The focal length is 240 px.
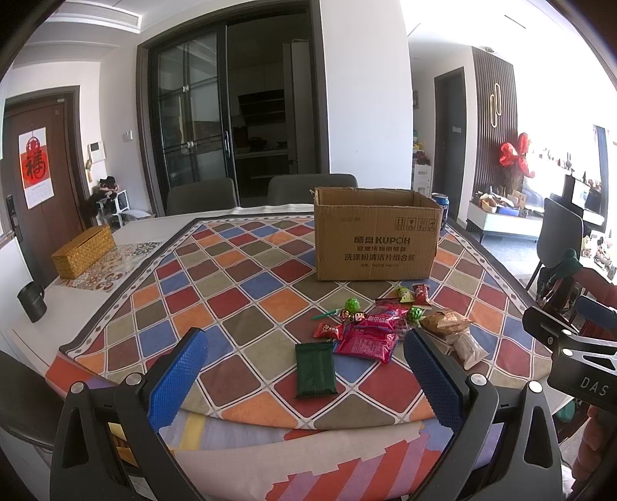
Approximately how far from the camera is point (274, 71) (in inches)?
105.51

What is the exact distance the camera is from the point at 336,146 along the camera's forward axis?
1.462m

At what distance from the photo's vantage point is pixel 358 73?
1.183 m

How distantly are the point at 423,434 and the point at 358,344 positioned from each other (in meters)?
0.154

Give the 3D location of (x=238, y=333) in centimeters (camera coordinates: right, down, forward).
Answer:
(-10.5, 11.2, 35.0)

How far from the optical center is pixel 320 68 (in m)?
1.180

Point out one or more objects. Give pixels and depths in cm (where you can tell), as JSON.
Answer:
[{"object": "green lollipop", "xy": [351, 305], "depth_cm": 36.6}, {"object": "woven box", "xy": [83, 251]}, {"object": "black cup", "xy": [33, 301]}, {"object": "checkered tablecloth", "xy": [239, 308], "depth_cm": 40.2}, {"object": "dark green packet", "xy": [314, 370], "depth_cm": 27.9}, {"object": "pink packet", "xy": [368, 341], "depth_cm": 30.5}]

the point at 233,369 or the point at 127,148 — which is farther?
the point at 127,148

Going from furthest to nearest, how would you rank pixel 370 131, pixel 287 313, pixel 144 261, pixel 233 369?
pixel 370 131, pixel 144 261, pixel 287 313, pixel 233 369

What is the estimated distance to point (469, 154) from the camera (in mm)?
2102

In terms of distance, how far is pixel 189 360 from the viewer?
86 mm

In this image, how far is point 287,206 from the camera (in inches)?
35.77

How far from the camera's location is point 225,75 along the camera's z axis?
4.253 feet

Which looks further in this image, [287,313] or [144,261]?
[144,261]

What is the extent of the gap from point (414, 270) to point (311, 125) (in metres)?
1.496

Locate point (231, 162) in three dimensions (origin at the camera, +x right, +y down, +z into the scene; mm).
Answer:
(-578, -771, 1665)

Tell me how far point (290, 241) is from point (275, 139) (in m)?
3.338

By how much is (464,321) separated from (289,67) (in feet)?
6.410
